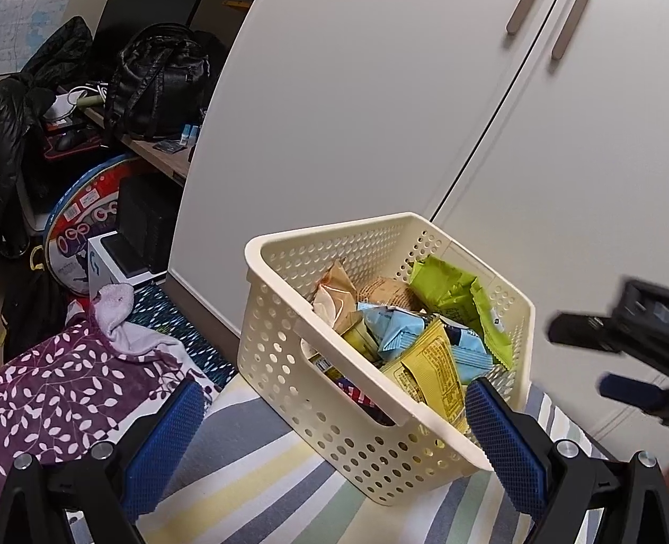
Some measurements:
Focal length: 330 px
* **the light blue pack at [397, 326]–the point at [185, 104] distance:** 837 mm.
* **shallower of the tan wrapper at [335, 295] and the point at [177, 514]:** The point at [177, 514].
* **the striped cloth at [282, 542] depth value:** 112 mm.
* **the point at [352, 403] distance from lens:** 167 mm.
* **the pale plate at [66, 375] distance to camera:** Not visible.
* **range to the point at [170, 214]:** 669 mm.
